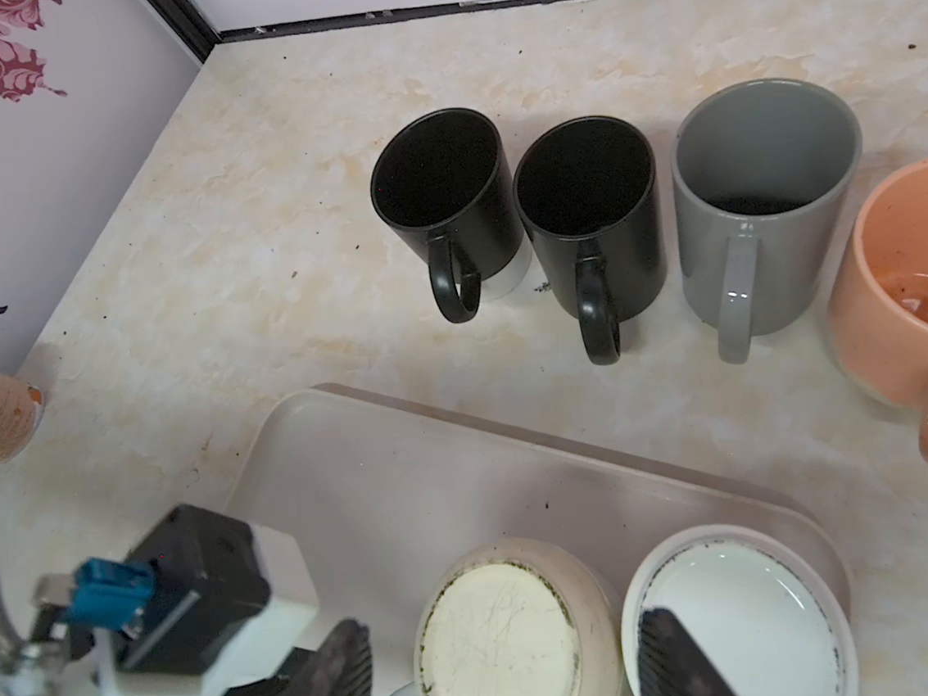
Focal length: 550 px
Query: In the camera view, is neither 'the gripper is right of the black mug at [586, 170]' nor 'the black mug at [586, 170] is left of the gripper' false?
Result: no
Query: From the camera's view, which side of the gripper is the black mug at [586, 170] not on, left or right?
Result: left
